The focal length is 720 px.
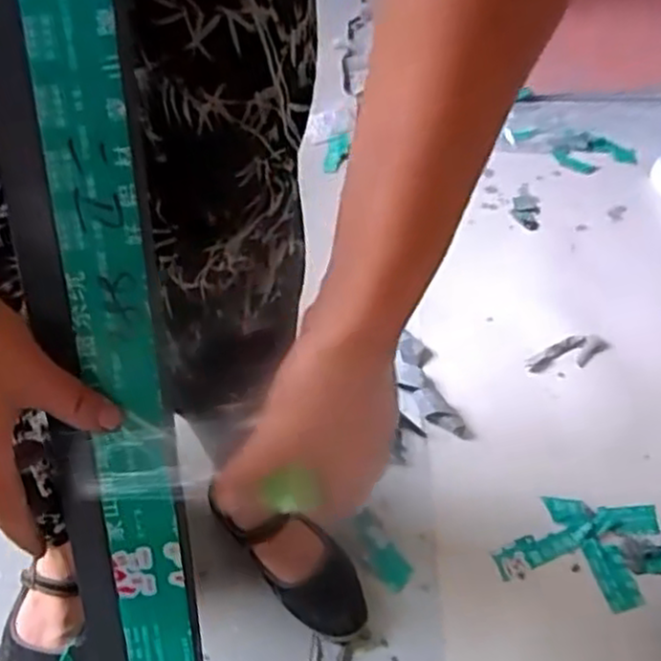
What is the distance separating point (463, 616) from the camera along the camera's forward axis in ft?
2.623

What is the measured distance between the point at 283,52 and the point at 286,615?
0.567 meters

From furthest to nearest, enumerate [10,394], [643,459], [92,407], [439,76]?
[643,459], [92,407], [10,394], [439,76]

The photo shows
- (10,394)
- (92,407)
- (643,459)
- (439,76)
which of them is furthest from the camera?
(643,459)

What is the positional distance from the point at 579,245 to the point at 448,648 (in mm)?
810

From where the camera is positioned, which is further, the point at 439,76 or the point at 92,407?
the point at 92,407

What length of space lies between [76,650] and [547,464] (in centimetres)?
63.1

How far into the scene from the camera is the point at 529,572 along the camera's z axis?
33.04 inches

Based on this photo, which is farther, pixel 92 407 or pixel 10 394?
pixel 92 407

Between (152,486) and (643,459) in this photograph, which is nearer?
(152,486)

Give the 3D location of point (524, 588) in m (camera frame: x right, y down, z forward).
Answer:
(0.226, 0.304, 0.829)

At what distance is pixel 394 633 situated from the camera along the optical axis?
77.5 centimetres

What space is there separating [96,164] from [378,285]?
0.501ft

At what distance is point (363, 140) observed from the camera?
0.323m

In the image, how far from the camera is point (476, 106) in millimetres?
289

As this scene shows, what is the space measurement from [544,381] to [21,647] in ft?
2.578

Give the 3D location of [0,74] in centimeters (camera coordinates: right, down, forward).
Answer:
(-15.3, -11.5, 34.2)

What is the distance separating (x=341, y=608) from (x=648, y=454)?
47.1 cm

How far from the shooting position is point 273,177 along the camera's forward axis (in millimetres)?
548

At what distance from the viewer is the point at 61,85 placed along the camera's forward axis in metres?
0.348

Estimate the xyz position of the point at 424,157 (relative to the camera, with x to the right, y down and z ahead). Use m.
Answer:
(0.034, -0.062, 0.294)

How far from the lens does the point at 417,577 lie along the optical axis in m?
0.835

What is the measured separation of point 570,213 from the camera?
1399 mm
